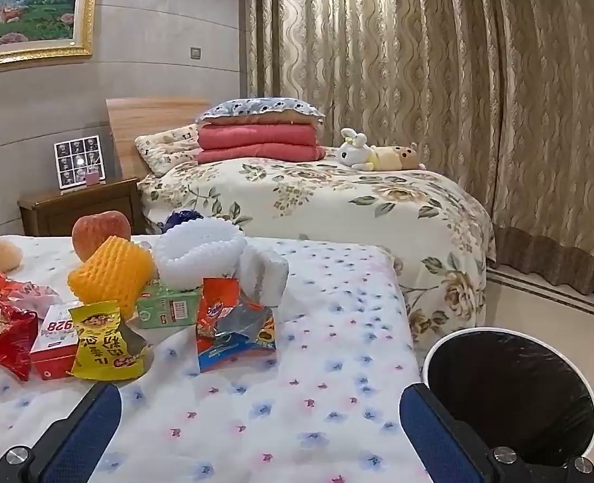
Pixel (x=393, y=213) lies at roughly 3.1 ft from the camera.
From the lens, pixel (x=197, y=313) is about 1.0 ft away.
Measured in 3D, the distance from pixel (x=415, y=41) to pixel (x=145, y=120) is 5.5 ft.
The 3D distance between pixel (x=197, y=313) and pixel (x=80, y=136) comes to 5.5 ft.
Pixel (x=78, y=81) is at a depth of 4.4 ft.
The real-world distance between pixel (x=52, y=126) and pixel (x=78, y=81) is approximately 0.9 ft.
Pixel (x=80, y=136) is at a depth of 4.7 ft.
